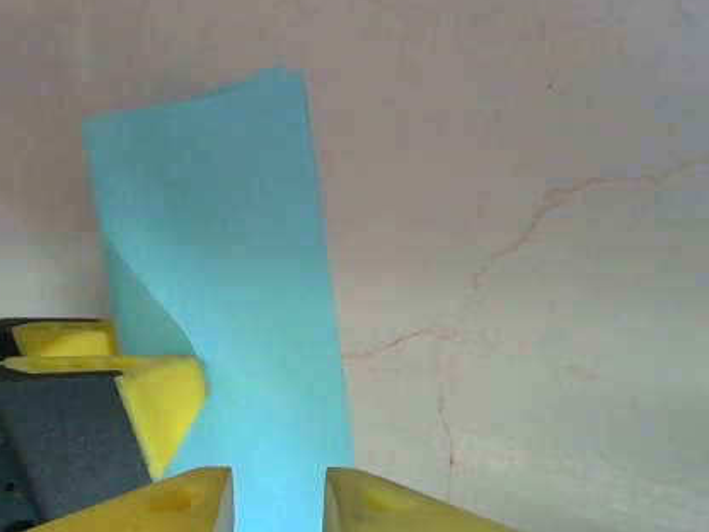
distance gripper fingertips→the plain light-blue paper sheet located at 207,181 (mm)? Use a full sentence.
The distance from the fingertips to the plain light-blue paper sheet located at 207,181 is 154 millimetres.
